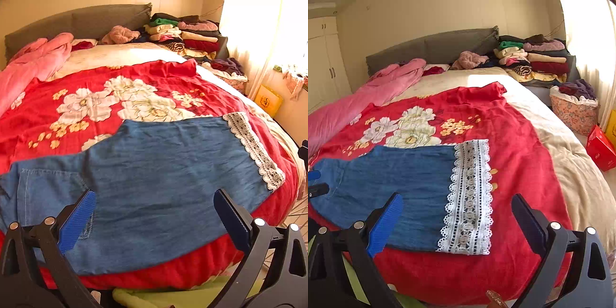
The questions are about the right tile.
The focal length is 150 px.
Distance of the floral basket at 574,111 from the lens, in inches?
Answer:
39.4 in
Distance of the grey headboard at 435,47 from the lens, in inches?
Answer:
65.9 in
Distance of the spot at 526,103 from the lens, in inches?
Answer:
20.6 in
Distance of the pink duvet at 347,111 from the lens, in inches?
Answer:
23.9 in
